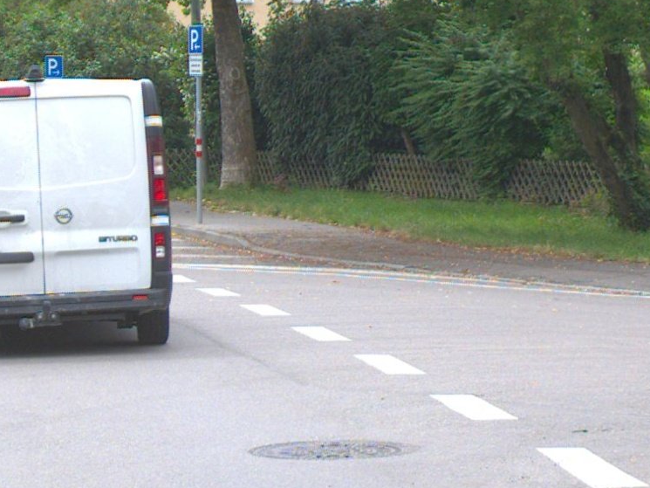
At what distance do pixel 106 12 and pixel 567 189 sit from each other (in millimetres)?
19617

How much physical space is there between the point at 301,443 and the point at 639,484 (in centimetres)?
231

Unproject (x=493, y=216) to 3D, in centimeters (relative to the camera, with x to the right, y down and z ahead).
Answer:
(236, -39, 4200)

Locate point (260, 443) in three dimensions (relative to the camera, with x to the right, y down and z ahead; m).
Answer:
(-0.33, 1.00, 15.20)

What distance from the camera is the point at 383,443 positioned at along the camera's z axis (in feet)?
49.4

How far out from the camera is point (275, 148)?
174 feet

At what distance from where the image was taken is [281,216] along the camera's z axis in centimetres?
4608

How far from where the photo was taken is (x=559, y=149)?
160ft

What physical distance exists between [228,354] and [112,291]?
40.4 inches

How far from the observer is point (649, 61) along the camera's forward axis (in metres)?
40.1

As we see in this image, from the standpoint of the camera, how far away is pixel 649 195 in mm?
39901

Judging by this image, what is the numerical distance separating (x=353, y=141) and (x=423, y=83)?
2.35 m

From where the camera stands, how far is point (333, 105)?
54453 mm

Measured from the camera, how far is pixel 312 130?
183 feet

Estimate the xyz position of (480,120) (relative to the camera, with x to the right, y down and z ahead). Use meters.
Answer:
(2.58, -2.03, 49.89)

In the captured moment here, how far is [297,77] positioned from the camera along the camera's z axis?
182 ft
